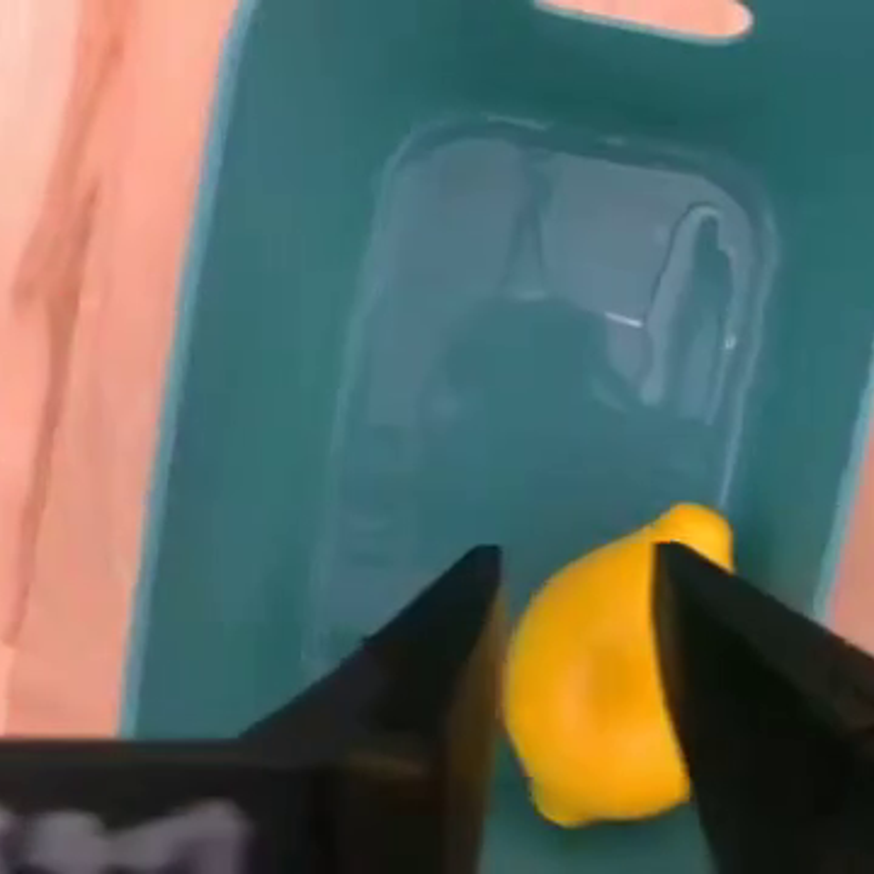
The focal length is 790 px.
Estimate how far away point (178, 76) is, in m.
0.165
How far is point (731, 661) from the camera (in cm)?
7.6
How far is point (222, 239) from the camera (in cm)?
11.2
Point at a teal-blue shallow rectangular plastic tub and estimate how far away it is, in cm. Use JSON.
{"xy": [277, 438], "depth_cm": 14.9}
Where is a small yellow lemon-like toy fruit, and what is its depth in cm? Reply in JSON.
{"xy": [598, 668], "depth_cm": 13.6}
